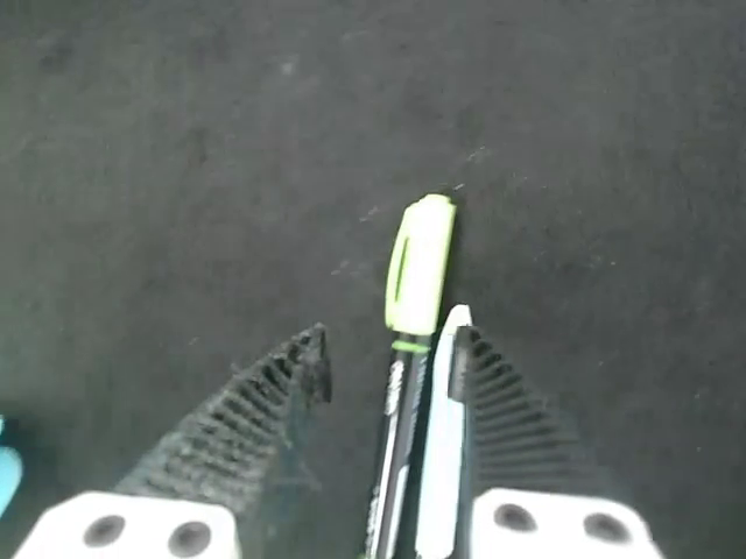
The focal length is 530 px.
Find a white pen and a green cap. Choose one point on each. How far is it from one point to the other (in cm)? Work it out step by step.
White pen: pixel (442, 432), depth ≈ 16.5 cm
Green cap: pixel (419, 262), depth ≈ 16.3 cm
Offset across the image ≈ 5.4 cm
Depth offset = 16.5 - 16.3 = 0.2 cm
Straight-line distance = √(offset across the image² + depth offset²) = √(5.4² + 0.2²) = 5.4 cm
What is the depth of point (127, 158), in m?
0.18
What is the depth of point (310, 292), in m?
0.17
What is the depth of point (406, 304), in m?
0.16
